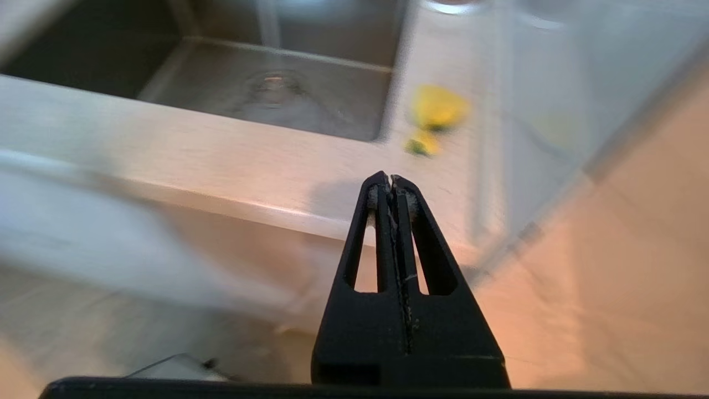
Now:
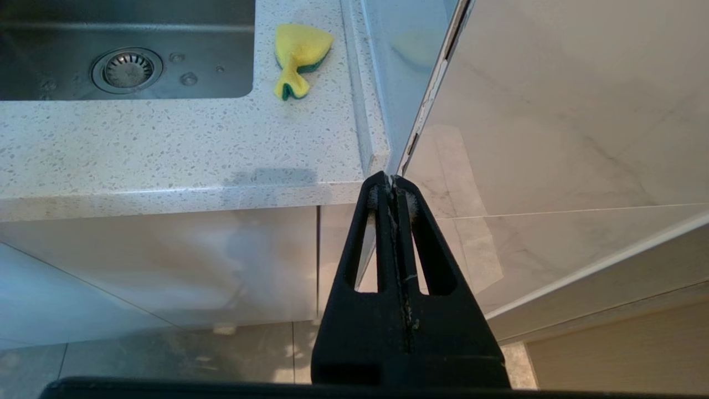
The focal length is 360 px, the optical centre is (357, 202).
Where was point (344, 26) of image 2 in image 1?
[479, 94]
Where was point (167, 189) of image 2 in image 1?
[298, 211]
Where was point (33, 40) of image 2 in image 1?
[213, 53]
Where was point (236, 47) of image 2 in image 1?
[368, 83]
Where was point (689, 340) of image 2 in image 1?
out of view
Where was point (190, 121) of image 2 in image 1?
[328, 156]
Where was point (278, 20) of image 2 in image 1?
[419, 79]
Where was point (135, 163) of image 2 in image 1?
[279, 183]
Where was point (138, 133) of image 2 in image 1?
[286, 158]
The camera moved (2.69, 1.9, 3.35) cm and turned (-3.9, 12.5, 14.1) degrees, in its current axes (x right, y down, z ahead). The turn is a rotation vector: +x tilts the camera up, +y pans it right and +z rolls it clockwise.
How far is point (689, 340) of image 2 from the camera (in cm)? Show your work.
Match in image 1: out of view, so can't triangulate
Depth: about 62.0 cm
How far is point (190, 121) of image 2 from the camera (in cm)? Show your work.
Match in image 1: (328, 156)
Lens distortion: small
With the camera's turn undone = (328, 156) rotated by (3.9, -12.5, -14.1) degrees = (232, 147)
Shift in x = 232 - 190 = 42 px
Pixels from centre = 232 - 357 = -125 px
Depth = (focal length * move right - pixels from centre * move ahead) / shift = (360 * 2.69 - (-125) * 3.35) / 42 = (968.4 - (-418.75)) / 42 = 1387.15 / 42 = 33.0 cm
